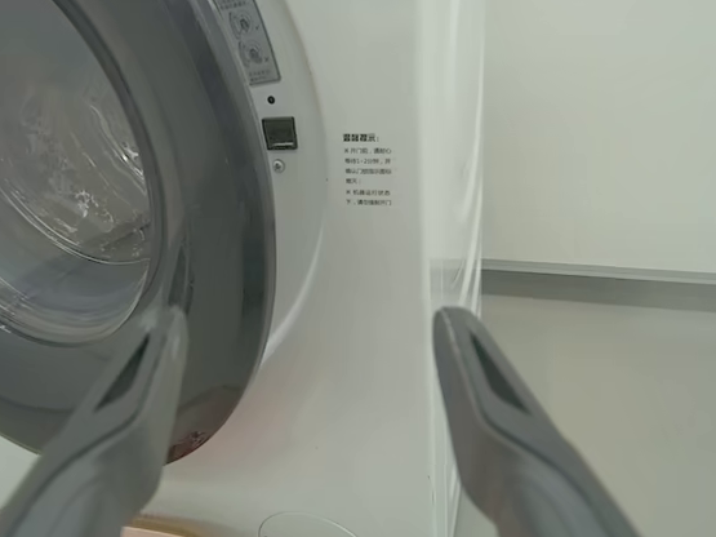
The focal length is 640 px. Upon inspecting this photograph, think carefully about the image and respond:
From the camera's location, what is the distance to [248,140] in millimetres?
326

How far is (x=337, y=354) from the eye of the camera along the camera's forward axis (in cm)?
47.2

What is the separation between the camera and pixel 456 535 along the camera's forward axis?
0.715m

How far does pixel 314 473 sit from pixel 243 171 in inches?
12.06

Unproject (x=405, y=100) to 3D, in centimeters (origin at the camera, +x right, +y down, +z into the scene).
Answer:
(2.6, -9.8, 38.5)

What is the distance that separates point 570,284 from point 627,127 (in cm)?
33.6

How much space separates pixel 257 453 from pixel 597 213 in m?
0.741

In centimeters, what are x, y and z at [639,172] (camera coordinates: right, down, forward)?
(41.7, -14.2, 101.5)

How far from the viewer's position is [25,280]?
1.705ft

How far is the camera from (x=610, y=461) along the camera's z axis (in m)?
0.807

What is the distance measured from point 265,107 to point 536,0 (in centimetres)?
66.2

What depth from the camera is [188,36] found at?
1.006ft

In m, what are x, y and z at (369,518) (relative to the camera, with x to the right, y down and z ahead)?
(0.009, 0.219, 0.544)

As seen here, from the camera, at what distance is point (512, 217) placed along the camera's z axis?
110.0 cm

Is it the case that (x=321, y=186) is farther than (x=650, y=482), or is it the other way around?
(x=650, y=482)

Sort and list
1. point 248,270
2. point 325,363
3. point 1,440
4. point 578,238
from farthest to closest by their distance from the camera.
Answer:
1. point 578,238
2. point 1,440
3. point 325,363
4. point 248,270

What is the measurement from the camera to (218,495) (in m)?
0.575

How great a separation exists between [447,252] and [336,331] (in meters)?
0.100

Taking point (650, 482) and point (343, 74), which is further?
point (650, 482)

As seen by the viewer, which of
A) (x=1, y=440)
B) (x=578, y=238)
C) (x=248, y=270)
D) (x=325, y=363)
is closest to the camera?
(x=248, y=270)

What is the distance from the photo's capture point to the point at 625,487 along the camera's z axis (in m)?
0.767

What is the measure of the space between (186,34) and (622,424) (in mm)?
779

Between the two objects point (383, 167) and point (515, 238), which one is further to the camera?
point (515, 238)
